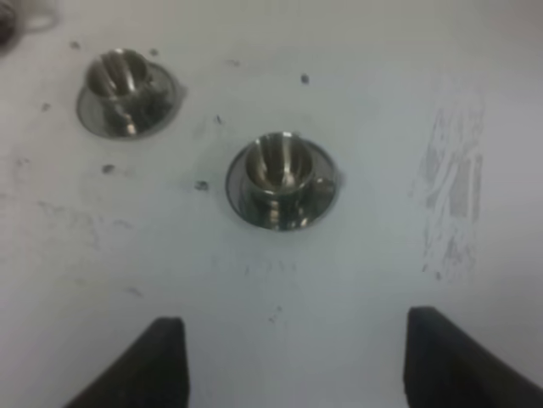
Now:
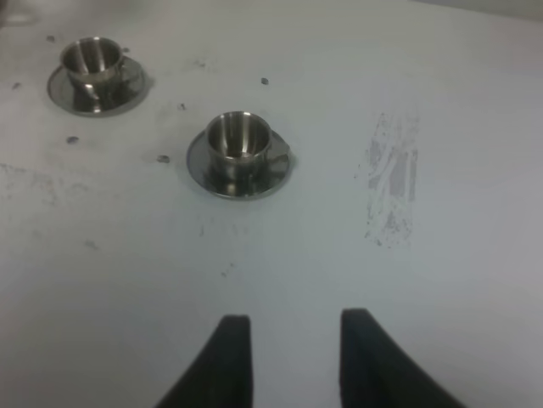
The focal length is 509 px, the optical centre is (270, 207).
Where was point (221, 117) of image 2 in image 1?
[257, 142]
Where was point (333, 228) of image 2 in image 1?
[388, 260]
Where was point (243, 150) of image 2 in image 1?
[285, 173]
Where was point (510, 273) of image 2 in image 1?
out of view
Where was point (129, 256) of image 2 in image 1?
[174, 303]
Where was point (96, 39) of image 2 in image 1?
[119, 52]
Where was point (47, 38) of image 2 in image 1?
[71, 45]
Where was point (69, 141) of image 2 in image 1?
[104, 170]
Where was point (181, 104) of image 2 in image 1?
[217, 117]
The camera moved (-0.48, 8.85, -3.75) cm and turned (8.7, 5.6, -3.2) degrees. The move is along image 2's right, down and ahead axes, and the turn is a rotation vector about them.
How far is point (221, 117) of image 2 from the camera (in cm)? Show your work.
In image 1: (257, 142)
Lens distortion: small
Without the rotation = (257, 142) rotated by (-8.7, -5.6, 3.2) degrees = (209, 217)
Shift in y = 217 − 117 = 100 px
Pixels from centre = 217 − 207 = 10 px
Depth = (focal length × move down − pixels from centre × move ahead) / shift = (509 × 8.85 − 10 × (-3.75)) / 100 = (4504.65 − (-37.5)) / 100 = 4542.15 / 100 = 45.4 cm
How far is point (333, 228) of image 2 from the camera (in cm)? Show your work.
In image 1: (388, 260)
Lens distortion: small
Without the rotation = (388, 260) rotated by (-8.7, -5.6, 3.2) degrees = (334, 344)
Shift in y = 344 − 228 = 116 px
Pixels from centre = 344 − 207 = 137 px
Depth = (focal length × move down − pixels from centre × move ahead) / shift = (509 × 8.85 − 137 × (-3.75)) / 116 = (4504.65 − (-513.75)) / 116 = 5018.4 / 116 = 43.3 cm
